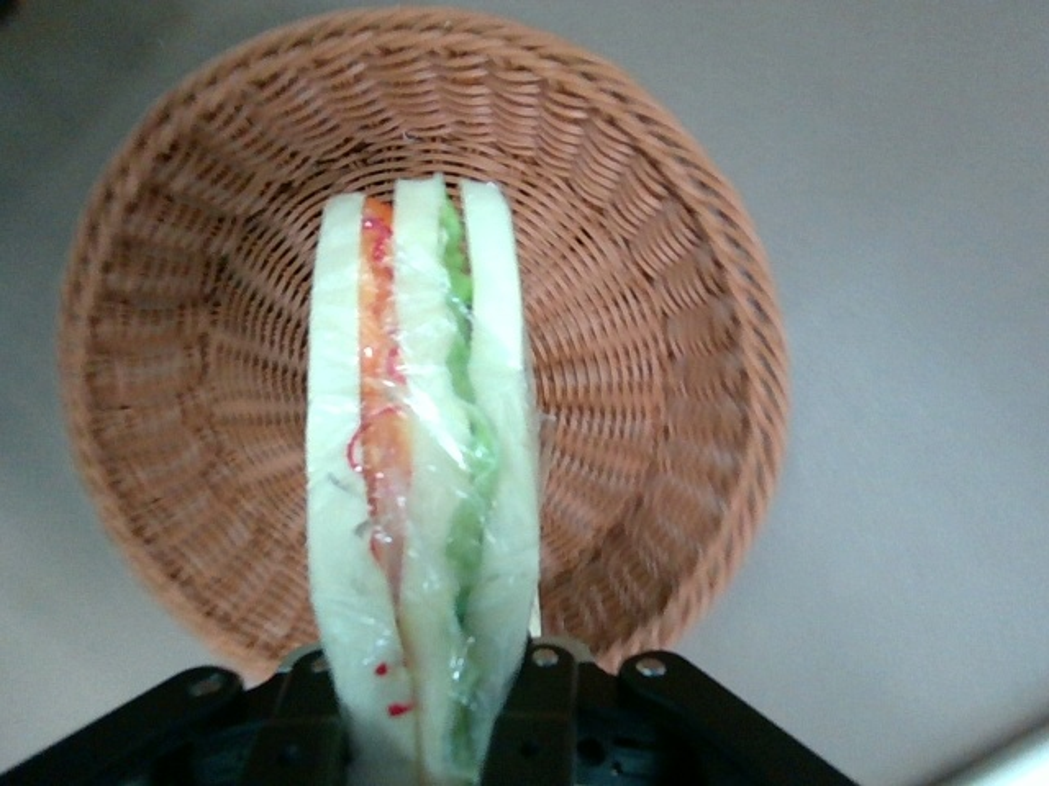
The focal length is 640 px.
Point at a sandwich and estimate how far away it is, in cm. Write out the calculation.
Pixel: (423, 474)
Edges: (307, 483), (537, 479)
Size in the image = sqrt((537 - 307)**2 + (483 - 479)**2) = 230 px
Actual size ~ 3.8 cm
Distance = focal length * actual size / size in the image = 640 * 3.8 / 230 = 10.6 cm
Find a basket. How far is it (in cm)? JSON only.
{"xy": [656, 311], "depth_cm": 28.2}
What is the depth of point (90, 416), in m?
0.261
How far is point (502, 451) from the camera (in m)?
0.108
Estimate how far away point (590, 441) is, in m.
0.296
